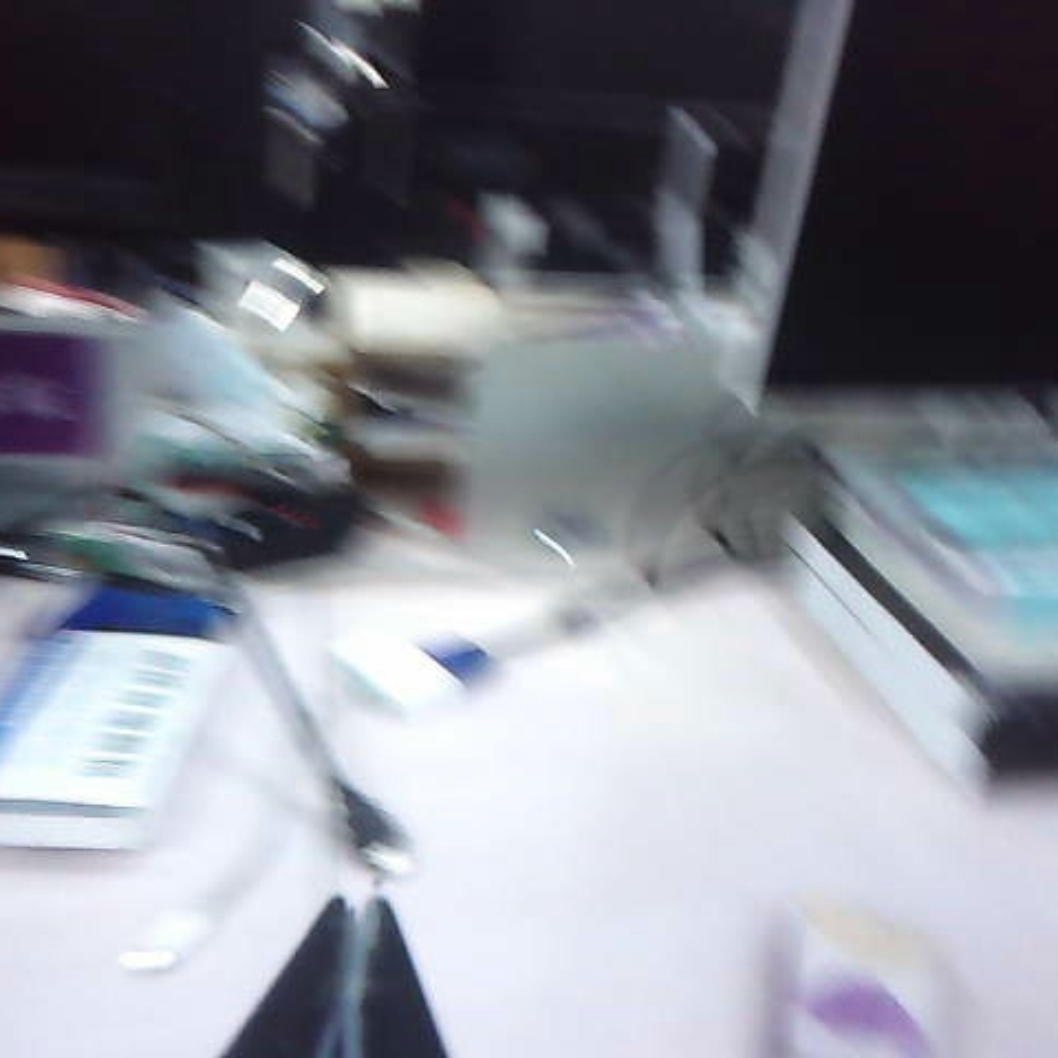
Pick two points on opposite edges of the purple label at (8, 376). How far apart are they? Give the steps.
Real size ≈ 7.4 cm
Edge pixels: (7, 452), (9, 333)
Size in pixels = √((9 - 7)² + (452 - 333)²) = 119 px
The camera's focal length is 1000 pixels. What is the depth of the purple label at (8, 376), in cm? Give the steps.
Depth = focal length × real size / size in pixels = 1000 × 7.4 / 119 = 62.2 cm
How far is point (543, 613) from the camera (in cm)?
63.0
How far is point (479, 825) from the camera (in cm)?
45.7
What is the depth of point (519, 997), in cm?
37.6
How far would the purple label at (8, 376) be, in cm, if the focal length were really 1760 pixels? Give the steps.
Depth = focal length × real size / size in pixels = 1760 × 7.4 / 119 = 109.4 cm
